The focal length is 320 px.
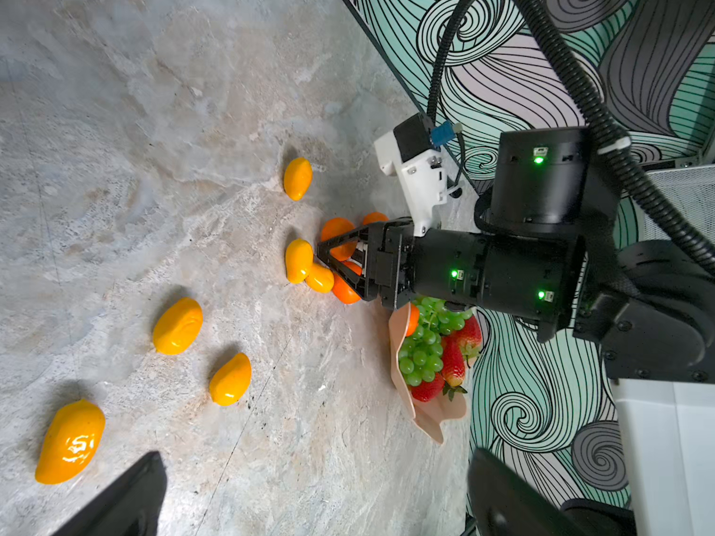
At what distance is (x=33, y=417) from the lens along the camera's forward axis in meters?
0.147

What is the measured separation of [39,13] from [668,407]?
412mm

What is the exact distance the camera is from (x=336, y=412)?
35.5 centimetres

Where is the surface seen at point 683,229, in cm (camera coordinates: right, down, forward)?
(17.1, -1.9, 19.4)

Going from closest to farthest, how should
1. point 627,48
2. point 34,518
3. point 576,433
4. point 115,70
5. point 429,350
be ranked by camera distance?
point 34,518 < point 115,70 < point 429,350 < point 627,48 < point 576,433

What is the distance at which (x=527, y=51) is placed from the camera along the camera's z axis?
1.632ft

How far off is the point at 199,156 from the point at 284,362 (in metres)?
0.182

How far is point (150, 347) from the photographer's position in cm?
19.7

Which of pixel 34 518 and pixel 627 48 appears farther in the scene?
pixel 627 48

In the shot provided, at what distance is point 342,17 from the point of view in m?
0.387

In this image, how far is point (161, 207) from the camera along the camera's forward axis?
207 mm

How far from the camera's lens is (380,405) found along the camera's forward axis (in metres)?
0.429

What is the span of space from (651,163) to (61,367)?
0.942 m

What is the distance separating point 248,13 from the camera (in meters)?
0.274

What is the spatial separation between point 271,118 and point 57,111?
0.533ft

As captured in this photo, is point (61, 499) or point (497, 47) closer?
point (61, 499)

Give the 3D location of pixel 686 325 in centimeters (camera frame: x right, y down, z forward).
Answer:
(16.8, 2.9, 18.7)

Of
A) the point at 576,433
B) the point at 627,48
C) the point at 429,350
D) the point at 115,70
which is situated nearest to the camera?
the point at 115,70

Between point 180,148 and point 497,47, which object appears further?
point 497,47

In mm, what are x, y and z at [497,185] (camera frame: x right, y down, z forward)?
(95, -53, 238)

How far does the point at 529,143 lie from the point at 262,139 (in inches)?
8.09

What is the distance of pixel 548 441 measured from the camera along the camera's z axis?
0.717 meters

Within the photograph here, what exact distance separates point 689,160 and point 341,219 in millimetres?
725
